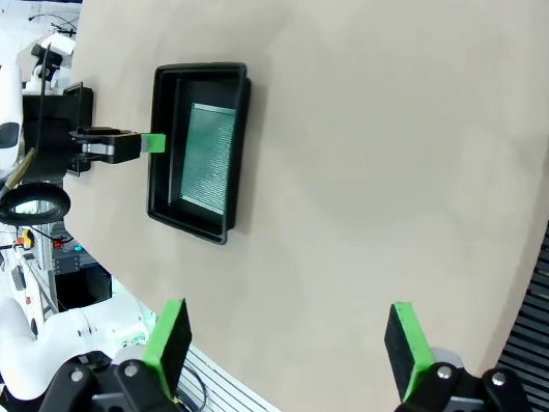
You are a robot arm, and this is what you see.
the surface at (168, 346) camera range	10.5 cm
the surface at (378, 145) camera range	29.3 cm
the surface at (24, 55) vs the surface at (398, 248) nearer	the surface at (398, 248)
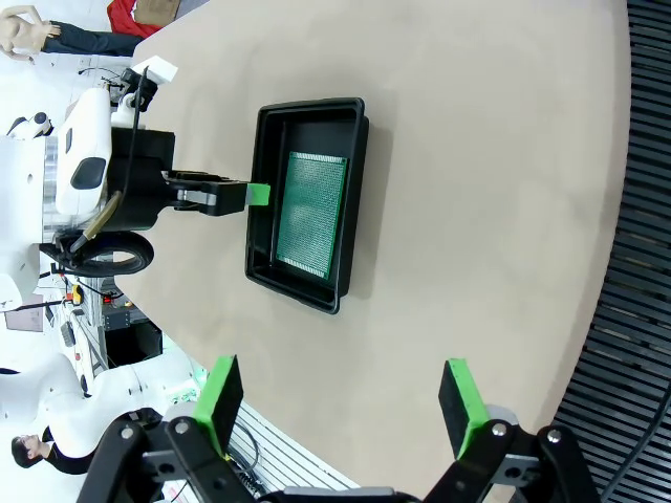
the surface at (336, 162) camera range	35.2 cm
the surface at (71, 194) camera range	21.9 cm
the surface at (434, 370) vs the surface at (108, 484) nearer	the surface at (108, 484)
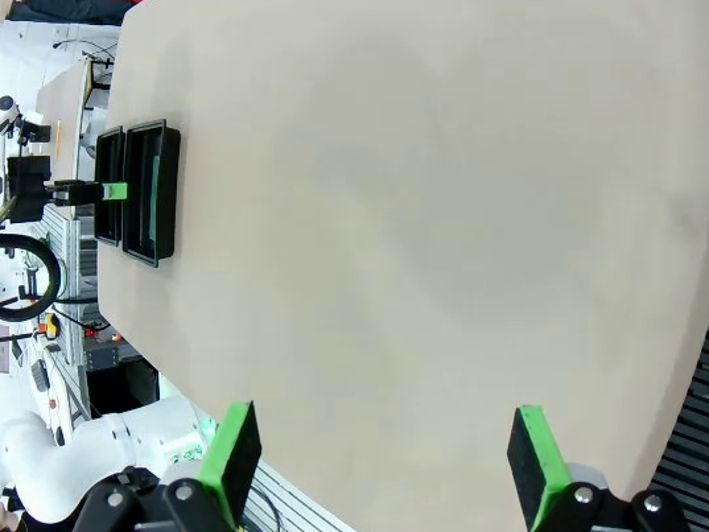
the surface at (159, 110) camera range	62.0 cm
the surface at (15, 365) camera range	247.8 cm
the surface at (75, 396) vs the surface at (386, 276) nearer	the surface at (386, 276)
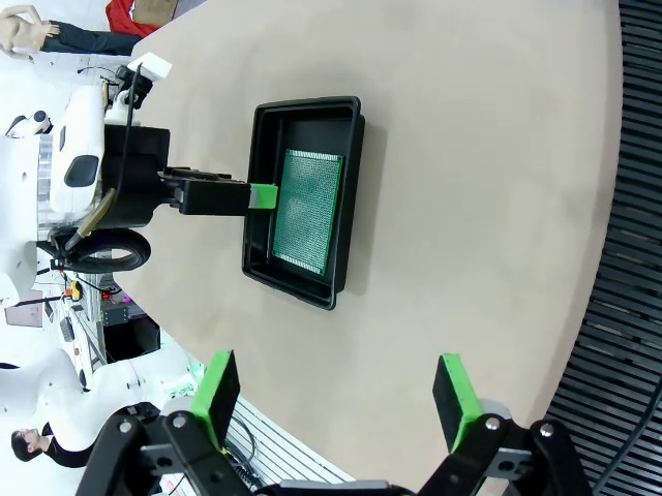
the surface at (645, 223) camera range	17.1 cm
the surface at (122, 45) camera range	229.3 cm
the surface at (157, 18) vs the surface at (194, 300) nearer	the surface at (194, 300)
